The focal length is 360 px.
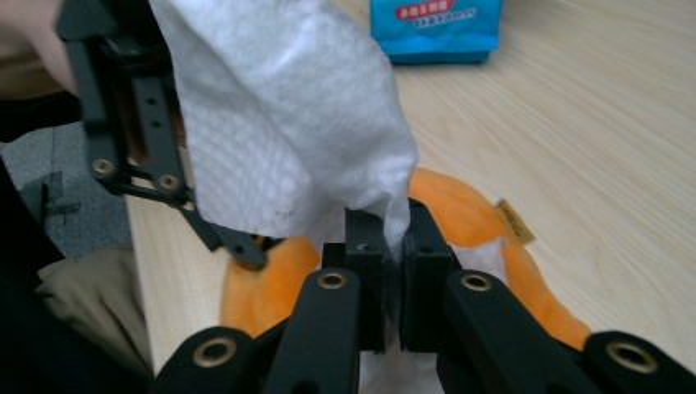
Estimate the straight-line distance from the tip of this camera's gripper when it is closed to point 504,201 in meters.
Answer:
0.154

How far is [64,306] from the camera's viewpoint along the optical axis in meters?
0.301

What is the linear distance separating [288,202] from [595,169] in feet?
0.775

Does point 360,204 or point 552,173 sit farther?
point 552,173

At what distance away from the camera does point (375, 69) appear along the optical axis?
83 mm

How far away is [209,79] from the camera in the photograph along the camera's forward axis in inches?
3.39

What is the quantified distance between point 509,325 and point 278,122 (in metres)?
0.060

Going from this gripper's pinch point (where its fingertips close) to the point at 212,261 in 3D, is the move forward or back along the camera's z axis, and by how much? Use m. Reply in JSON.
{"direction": "forward", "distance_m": 0.112}

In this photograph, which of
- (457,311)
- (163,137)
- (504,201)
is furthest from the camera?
(504,201)

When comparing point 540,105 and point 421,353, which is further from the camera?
point 540,105

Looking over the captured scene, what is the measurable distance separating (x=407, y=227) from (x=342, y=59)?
0.139 feet

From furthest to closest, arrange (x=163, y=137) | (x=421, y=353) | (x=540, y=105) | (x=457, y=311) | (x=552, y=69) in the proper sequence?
(x=552, y=69) → (x=540, y=105) → (x=163, y=137) → (x=421, y=353) → (x=457, y=311)

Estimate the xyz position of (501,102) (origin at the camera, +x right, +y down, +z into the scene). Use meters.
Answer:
(0.128, -0.078, 0.295)

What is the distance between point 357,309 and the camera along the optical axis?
6.1 cm

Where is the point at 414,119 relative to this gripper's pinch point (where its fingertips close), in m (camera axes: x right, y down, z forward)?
(0.046, -0.070, 0.180)

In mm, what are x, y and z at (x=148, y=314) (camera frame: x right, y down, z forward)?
(-116, 68, 206)

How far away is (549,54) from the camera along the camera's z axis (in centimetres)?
33.1

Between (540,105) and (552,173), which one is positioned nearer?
(552,173)

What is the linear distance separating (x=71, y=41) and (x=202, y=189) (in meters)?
0.088

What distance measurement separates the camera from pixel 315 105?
0.257ft

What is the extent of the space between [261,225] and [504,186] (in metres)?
0.189

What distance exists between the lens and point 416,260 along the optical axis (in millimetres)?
74

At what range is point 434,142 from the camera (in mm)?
274

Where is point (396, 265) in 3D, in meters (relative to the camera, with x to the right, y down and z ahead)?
(0.012, 0.017, 0.088)

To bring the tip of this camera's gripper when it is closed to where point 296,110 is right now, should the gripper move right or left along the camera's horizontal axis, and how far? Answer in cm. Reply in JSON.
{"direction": "left", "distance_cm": 2.0}

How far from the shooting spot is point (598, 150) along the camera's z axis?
25.5 centimetres

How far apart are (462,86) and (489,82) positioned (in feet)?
0.081
